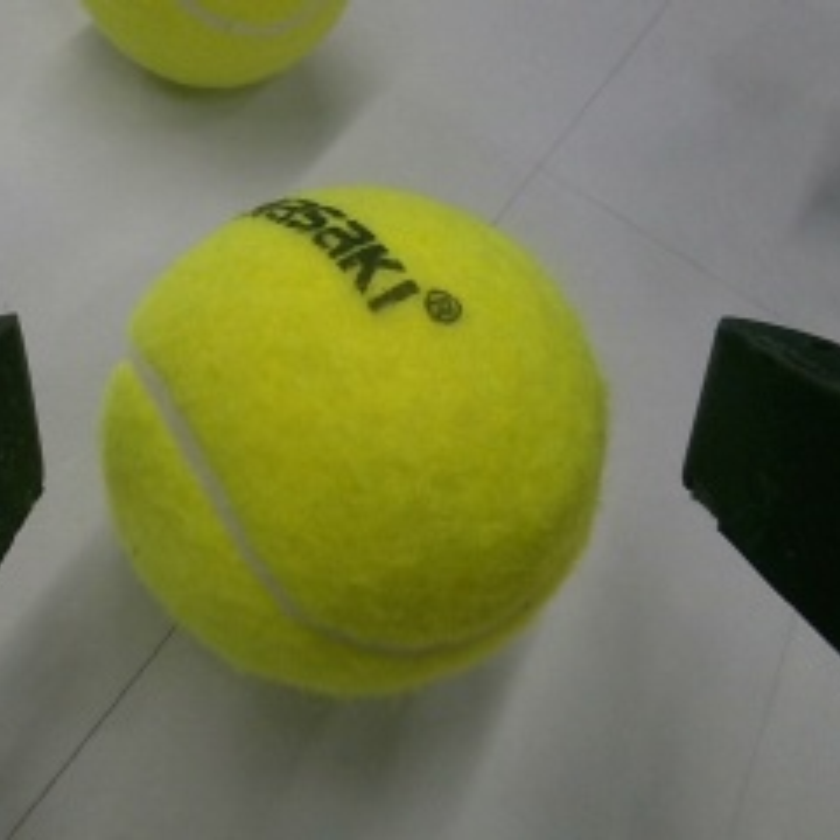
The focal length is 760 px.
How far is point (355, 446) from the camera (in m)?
0.073
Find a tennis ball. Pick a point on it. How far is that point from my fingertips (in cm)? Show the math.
Where the fingertips would meet: pixel (348, 387), depth ≈ 10.8 cm
Tennis ball: pixel (355, 432), depth ≈ 7.3 cm
Forward = object depth - fingertip depth = 7.3 - 10.8 = -3.5 cm
Right of the fingertips ≈ -0.1 cm
Down from the fingertips ≈ 0.6 cm
Straight-line distance = sqrt(forward^2 + right^2 + down^2) = sqrt((-3.5)^2 + (-0.1)^2 + 0.6^2) = 3.6 cm
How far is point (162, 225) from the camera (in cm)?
16.1
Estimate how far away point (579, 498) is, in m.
0.084
